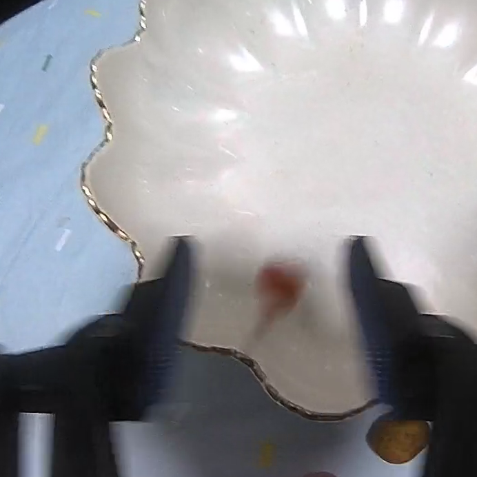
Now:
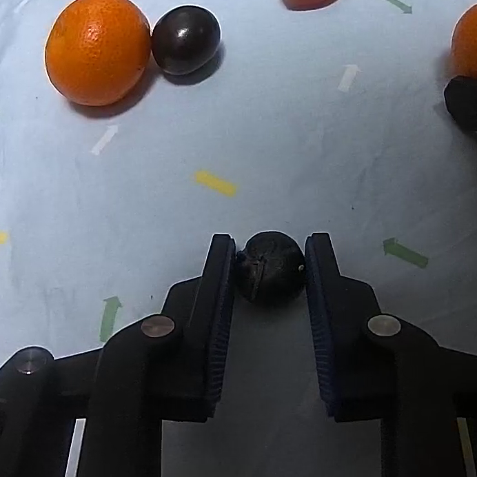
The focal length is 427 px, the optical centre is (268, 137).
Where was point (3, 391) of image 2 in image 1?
on the gripper
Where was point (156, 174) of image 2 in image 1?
out of view
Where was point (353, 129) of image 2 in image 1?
out of view
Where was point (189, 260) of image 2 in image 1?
out of view
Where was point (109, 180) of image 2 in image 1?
out of view
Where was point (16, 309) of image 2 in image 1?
out of view
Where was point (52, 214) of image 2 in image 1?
out of view
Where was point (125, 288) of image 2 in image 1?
out of view
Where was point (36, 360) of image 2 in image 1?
on the gripper
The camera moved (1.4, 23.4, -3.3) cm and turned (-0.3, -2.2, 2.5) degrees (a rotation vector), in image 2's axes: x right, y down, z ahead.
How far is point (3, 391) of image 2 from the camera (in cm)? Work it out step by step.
Same point in image 1: it moves with the camera, so can't triangulate
Estimated depth ≈ 5.2 cm
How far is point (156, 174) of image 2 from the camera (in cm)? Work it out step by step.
Same point in image 1: out of view, so can't triangulate
Estimated depth ≈ 14.6 cm
